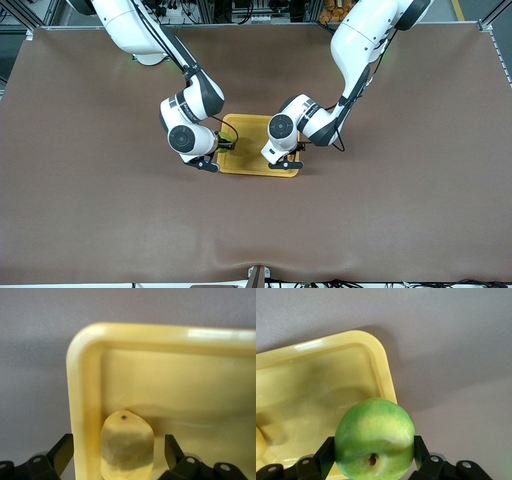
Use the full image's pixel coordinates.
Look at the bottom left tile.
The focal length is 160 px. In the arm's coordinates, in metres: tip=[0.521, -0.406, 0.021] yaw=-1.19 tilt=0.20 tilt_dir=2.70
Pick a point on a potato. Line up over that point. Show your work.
Potato: pixel (127, 446)
Where the gripper would land: (119, 444)
Offset right in the picture ~ 0.011 m
Offset up in the picture ~ 0.009 m
Picture right, in the arm's axes = (cos(yaw), sin(yaw)) = (cos(-1.19), sin(-1.19)) = (0.372, -0.928)
Picture up, in the arm's axes = (-sin(yaw), cos(yaw)) = (0.928, 0.372)
Move = offset right * picture right + offset up * picture up = 0.011 * (0.372, -0.928) + 0.009 * (0.928, 0.372) = (0.012, -0.007) m
Target = tip + move = (0.521, -0.406) + (0.012, -0.007) = (0.533, -0.413) m
Distance to move = sqrt(0.012**2 + (-0.007)**2) = 0.014 m
Lined up already (within 0.02 m)? 0.014 < 0.02, so yes
